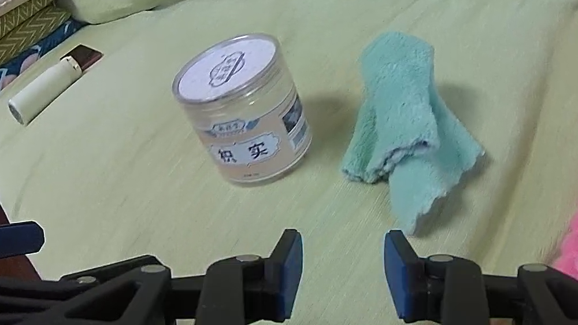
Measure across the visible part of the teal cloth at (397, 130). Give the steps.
Actual size: about 8.6 cm
Opposite edges: (351, 179), (436, 91)
Size in the image = sqrt((436 - 351)^2 + (179 - 91)^2) = 122 px
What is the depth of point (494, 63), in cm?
37.3
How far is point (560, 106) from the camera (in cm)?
30.9
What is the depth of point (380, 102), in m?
0.29
